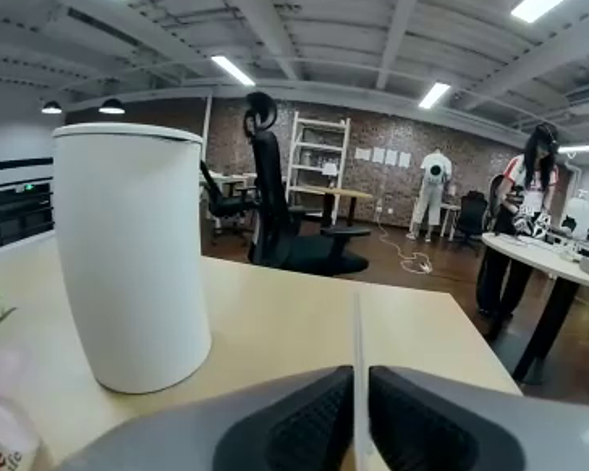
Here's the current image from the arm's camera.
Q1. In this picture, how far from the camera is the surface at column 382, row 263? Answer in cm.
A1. 270.8cm

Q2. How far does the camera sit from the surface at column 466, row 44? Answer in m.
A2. 1.997m

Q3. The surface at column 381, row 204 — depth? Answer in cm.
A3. 454.2cm

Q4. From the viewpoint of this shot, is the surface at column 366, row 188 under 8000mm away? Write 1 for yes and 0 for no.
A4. 1

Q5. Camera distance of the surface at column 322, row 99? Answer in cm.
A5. 422.9cm

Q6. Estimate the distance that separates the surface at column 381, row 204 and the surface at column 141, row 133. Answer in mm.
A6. 4764mm

